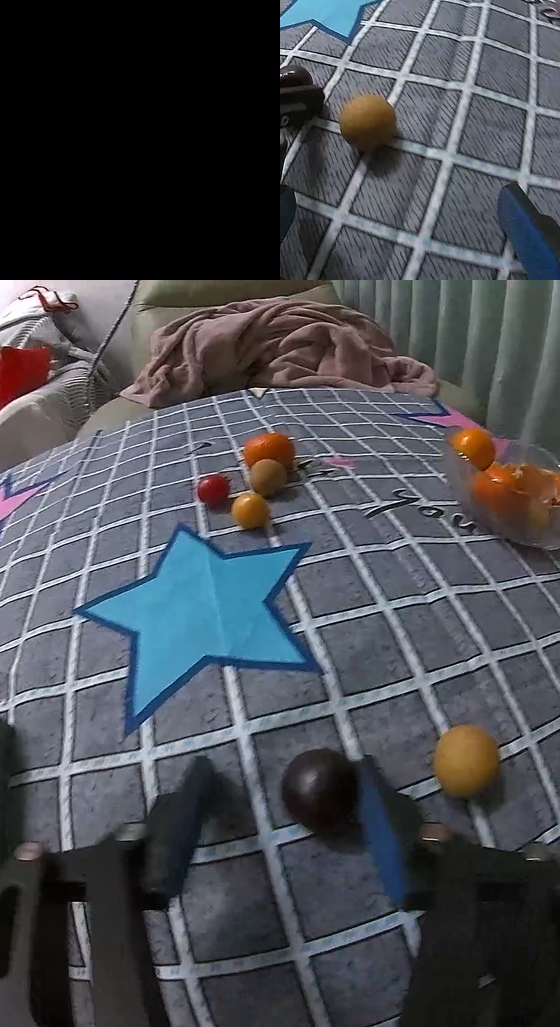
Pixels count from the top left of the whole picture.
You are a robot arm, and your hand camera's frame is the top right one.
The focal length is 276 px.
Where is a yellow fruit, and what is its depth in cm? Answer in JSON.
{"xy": [367, 128], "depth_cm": 12.1}
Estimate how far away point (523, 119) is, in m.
0.139
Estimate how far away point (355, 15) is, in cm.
19.7
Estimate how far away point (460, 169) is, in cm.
12.6
